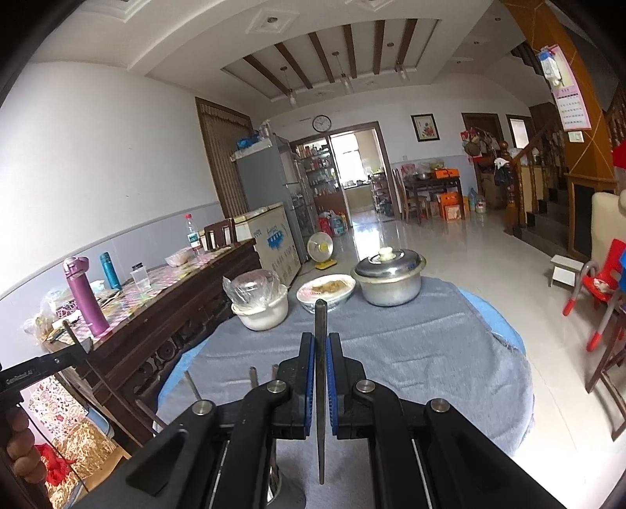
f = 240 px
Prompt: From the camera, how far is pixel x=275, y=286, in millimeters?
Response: 703

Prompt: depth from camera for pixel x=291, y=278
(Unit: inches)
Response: 104.6

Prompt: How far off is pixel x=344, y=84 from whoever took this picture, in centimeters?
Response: 245.7

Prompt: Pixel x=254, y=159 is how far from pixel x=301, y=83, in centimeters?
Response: 168.7

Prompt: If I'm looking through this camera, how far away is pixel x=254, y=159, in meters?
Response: 2.875

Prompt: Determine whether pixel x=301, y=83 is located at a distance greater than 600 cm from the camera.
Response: no

